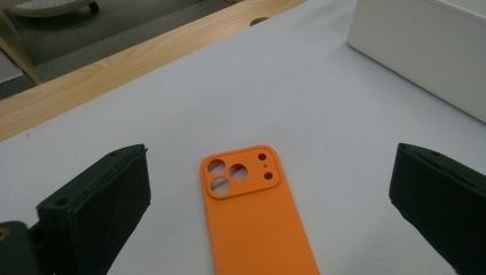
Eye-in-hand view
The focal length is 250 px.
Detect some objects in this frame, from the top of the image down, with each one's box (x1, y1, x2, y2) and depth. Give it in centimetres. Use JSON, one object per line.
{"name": "white box", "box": [348, 0, 486, 121], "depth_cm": 25.8}
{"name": "orange phone case", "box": [201, 146, 319, 275], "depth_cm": 20.3}

